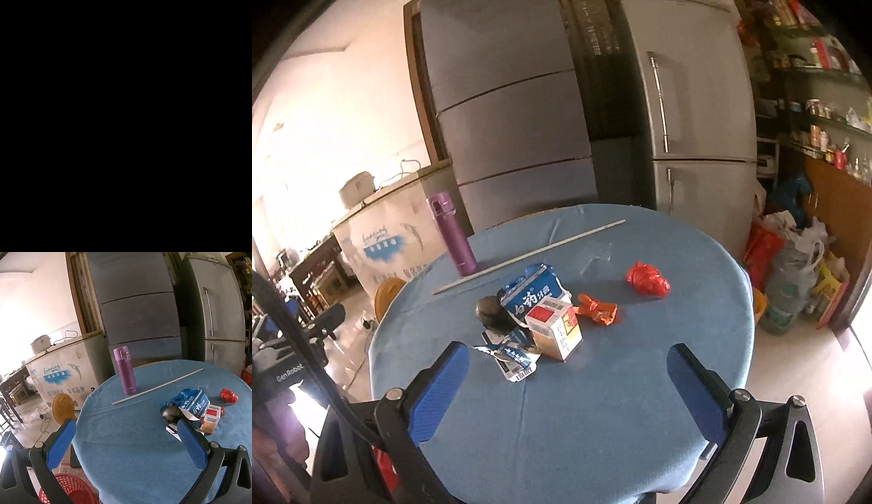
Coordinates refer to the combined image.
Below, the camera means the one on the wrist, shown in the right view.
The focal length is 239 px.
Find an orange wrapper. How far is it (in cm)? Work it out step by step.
Position in the image: (599, 308)
Opposite edges: (578, 305), (617, 318)
Size in pixels = √((617 − 578)² + (318 − 305)²) = 41 px
Physical size ≈ 6.9 cm
Distance from the camera = focal length × physical size / size in pixels = 239 × 6.9 / 41 = 40.2 cm
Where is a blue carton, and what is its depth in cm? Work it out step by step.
Position in the image: (533, 295)
Opposite edges: (507, 312), (555, 274)
Size in pixels = √((555 − 507)² + (312 − 274)²) = 61 px
Physical size ≈ 9.5 cm
Distance from the camera = focal length × physical size / size in pixels = 239 × 9.5 / 61 = 37.2 cm
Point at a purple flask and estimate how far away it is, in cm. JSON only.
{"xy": [452, 234], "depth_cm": 53.8}
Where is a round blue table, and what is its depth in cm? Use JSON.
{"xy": [601, 407], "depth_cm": 26.6}
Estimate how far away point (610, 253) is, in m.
0.551
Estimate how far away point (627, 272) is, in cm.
44.7
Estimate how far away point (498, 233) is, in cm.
77.6
